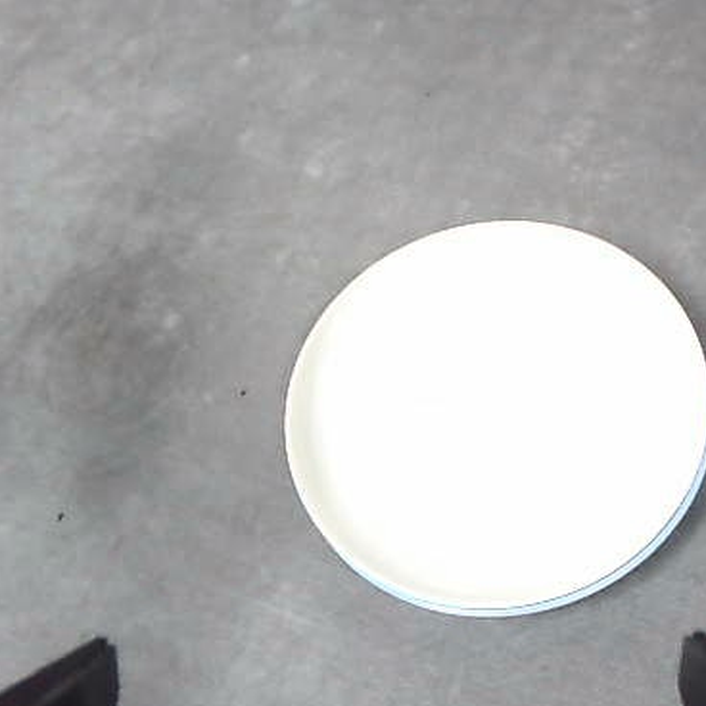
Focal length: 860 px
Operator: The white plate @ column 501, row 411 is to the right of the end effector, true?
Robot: yes
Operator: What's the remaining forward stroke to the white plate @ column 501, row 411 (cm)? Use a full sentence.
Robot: Depth-wise, along the approach, the white plate @ column 501, row 411 lies in front of the fingers by 31.9 cm.
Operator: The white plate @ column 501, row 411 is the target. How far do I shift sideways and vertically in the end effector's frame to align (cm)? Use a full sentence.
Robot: In the end effector's frame, pointing the fingers straight at the white plate @ column 501, row 411 calls for a shift of 5.3 cm right and 6.8 cm down.
